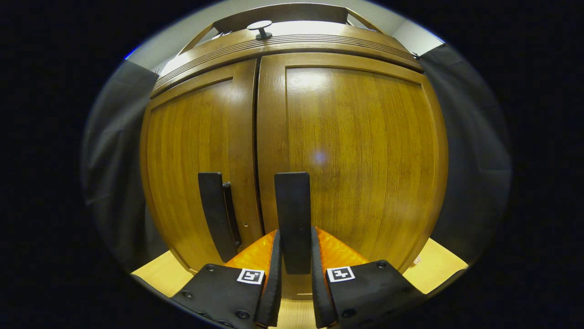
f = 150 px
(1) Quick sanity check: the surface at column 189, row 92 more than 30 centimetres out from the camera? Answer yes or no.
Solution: No
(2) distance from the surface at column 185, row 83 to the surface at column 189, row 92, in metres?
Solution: About 0.025 metres
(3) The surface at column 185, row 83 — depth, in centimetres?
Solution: About 13.9 centimetres
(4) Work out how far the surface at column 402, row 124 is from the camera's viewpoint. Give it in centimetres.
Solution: About 13.2 centimetres
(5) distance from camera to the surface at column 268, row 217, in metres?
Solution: About 0.151 metres
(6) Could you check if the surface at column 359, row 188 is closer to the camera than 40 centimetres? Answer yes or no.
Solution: Yes
